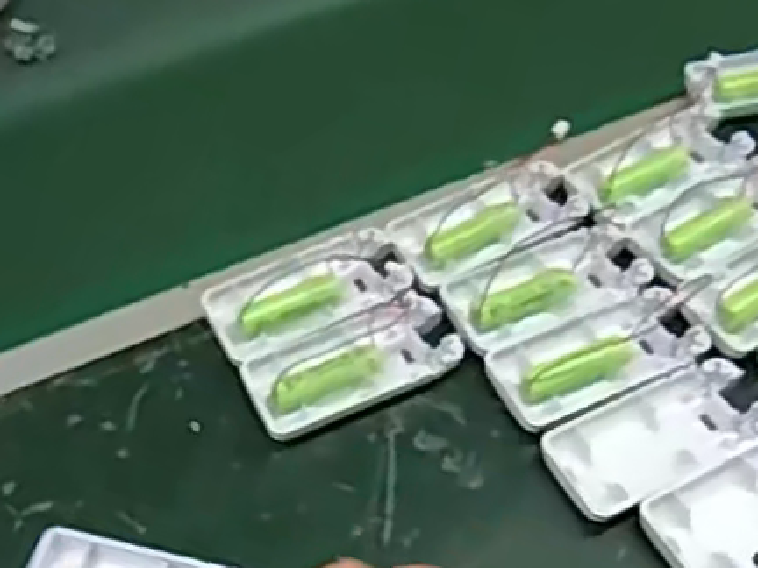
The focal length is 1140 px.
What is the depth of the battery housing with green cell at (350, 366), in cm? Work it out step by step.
Opposite edges: (258, 418), (453, 331)
Real size ~ 9.6 cm
Size in pixels = sqrt((453 - 258)**2 + (418 - 331)**2) = 214 px
Depth = focal length * real size / size in pixels = 1140 * 9.6 / 214 = 51.1 cm
